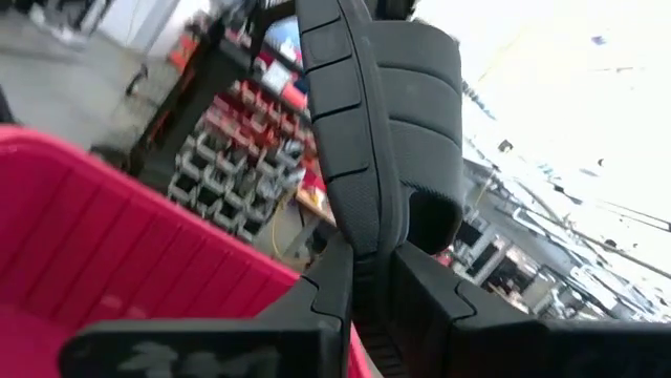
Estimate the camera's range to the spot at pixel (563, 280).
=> 536.3 centimeters or so.
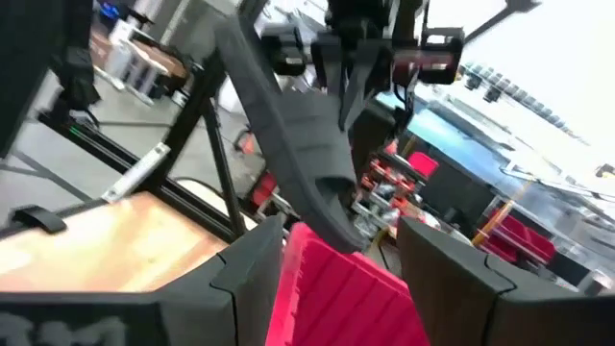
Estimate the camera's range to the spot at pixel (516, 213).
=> 494.9 centimeters or so.
